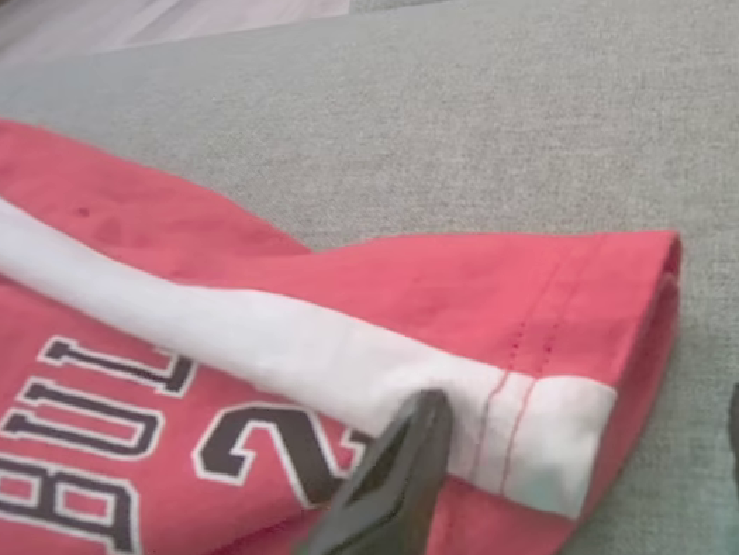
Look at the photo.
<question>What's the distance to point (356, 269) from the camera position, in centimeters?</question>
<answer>approx. 14.0 centimeters</answer>
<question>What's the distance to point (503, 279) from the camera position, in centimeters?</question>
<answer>approx. 12.7 centimeters</answer>
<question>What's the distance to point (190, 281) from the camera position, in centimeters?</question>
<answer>approx. 14.3 centimeters</answer>
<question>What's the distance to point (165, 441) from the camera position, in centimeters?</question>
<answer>approx. 12.1 centimeters</answer>
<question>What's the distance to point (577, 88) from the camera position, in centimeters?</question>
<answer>approx. 20.9 centimeters</answer>
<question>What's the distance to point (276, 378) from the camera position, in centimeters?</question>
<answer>approx. 12.3 centimeters</answer>
